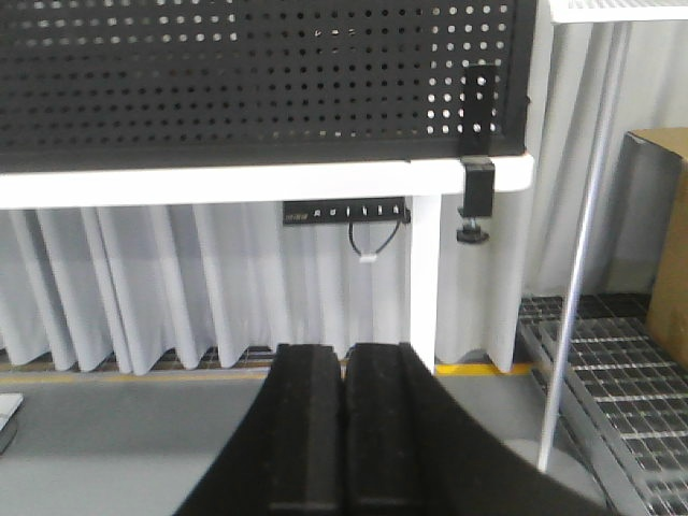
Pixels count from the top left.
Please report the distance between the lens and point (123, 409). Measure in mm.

~1426 mm

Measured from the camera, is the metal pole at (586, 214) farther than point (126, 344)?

Nope

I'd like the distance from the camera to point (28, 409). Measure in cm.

~143.8 cm

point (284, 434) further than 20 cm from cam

Nope

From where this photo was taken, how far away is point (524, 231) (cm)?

~133.3 cm

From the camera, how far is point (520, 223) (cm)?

~132.1 cm

